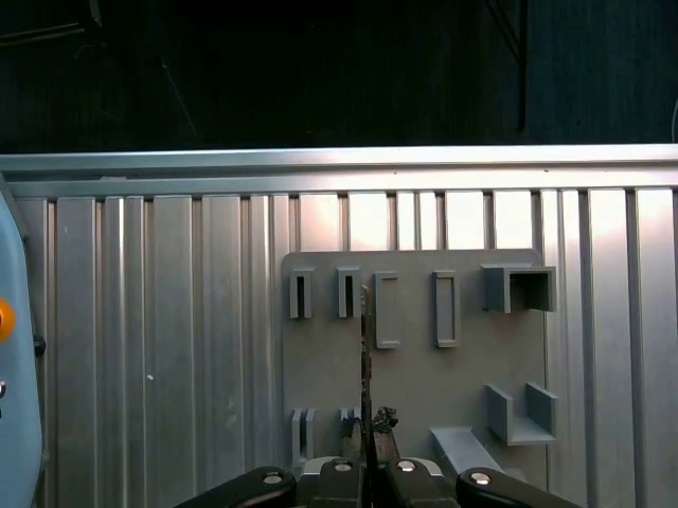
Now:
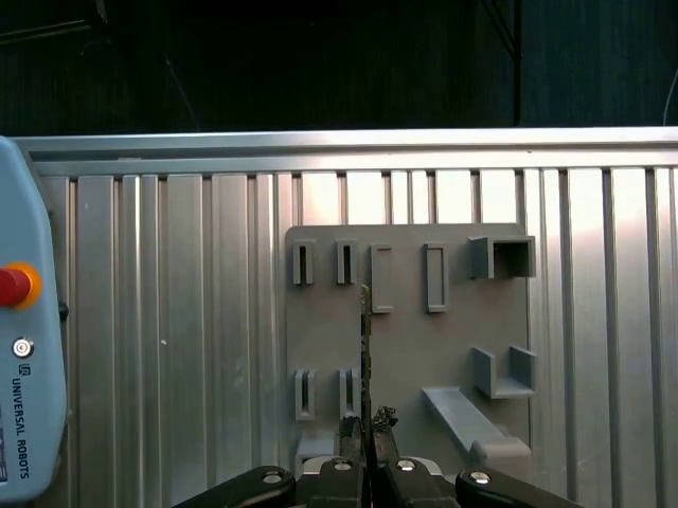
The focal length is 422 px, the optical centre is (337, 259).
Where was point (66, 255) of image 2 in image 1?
[43, 283]
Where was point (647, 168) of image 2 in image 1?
[674, 189]
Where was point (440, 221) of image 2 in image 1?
[449, 247]
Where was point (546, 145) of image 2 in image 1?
[565, 164]
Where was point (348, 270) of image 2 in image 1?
[349, 302]
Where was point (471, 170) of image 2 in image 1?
[484, 191]
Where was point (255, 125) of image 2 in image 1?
[254, 130]
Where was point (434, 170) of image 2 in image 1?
[444, 191]
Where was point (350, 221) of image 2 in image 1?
[352, 247]
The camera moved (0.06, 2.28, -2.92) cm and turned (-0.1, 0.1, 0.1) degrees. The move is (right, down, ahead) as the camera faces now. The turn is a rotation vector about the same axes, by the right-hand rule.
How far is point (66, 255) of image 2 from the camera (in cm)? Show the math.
Match in image 1: (43, 283)
Lens distortion: small
Corrected for the turn = (43, 283) rotated by (0.1, -0.1, -0.1) degrees = (42, 283)
Shift in y = 283 - 255 = 28 px
Pixels from centre = 283 - 259 = 24 px
Depth = (focal length * move down - pixels from centre * move ahead) / shift = (422 * 2.28 - 24 * (-2.92)) / 28 = (962.16 - (-70.08)) / 28 = 1032.24 / 28 = 36.9 cm
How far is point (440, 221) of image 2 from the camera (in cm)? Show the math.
Match in image 1: (449, 247)
Lens distortion: small
Corrected for the turn = (449, 247) rotated by (0.1, -0.1, -0.1) degrees = (448, 246)
Shift in y = 246 - 221 = 25 px
Pixels from centre = 246 - 259 = -13 px
Depth = (focal length * move down - pixels from centre * move ahead) / shift = (422 * 2.28 - (-13) * (-2.92)) / 25 = (962.16 - 37.96) / 25 = 924.2 / 25 = 37.0 cm
